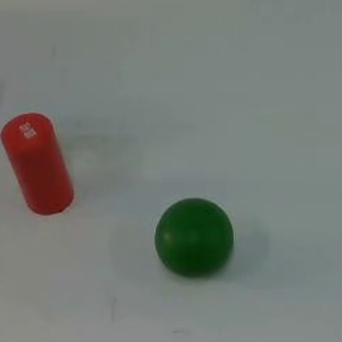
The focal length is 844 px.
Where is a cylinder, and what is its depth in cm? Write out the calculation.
Pixel: (38, 163)
Opposite edges: (15, 173), (63, 154)
Apparent span = √((63 - 15)² + (173 - 154)²) = 52 px
True span ≈ 2.9 cm
Distance from the camera = focal length · true span / apparent span = 844 · 2.9 / 52 = 47.1 cm
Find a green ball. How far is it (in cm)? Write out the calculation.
Pixel: (194, 235)
Opposite edges: (155, 237), (234, 237)
Apparent span = 234 - 155 = 79 px
True span ≈ 4.3 cm
Distance from the camera = focal length · true span / apparent span = 844 · 4.3 / 79 = 45.9 cm
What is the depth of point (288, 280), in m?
0.473
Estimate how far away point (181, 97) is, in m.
0.574
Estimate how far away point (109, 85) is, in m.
0.586
